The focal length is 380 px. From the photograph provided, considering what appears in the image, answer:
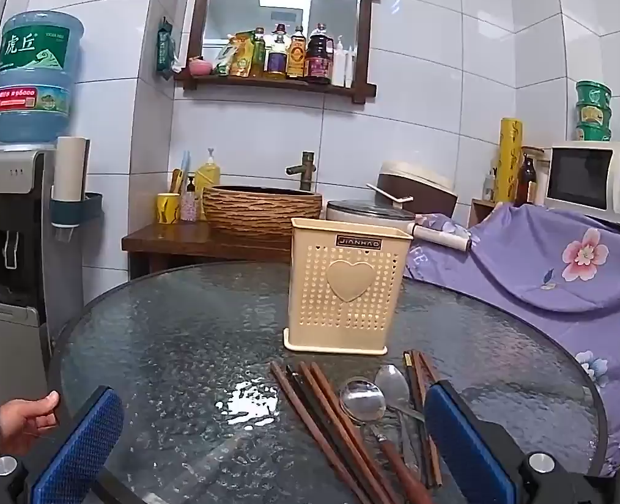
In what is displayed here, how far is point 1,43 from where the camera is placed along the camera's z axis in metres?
0.66

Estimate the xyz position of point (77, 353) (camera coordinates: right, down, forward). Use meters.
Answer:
(-0.271, 0.116, 0.367)

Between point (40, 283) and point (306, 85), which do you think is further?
point (306, 85)

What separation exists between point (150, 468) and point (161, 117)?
1272mm

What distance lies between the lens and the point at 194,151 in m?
1.40

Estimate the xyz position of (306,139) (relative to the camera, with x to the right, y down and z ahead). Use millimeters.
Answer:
(-8, -446, 1438)

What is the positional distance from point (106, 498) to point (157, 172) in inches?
48.77

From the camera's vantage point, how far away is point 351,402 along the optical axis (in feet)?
1.09

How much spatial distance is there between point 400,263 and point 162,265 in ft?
2.64

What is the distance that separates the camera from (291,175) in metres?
1.46

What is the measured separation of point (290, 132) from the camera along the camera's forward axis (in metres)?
1.43

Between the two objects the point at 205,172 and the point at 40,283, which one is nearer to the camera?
the point at 40,283

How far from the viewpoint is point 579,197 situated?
994mm

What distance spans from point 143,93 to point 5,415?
105.6 cm

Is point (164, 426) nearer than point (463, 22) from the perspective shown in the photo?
Yes

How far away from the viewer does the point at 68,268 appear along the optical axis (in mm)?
952

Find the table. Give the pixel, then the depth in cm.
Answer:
(166,332), 46.3 cm

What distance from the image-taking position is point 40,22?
2.174ft

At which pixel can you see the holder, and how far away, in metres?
[346,289], 0.445 metres
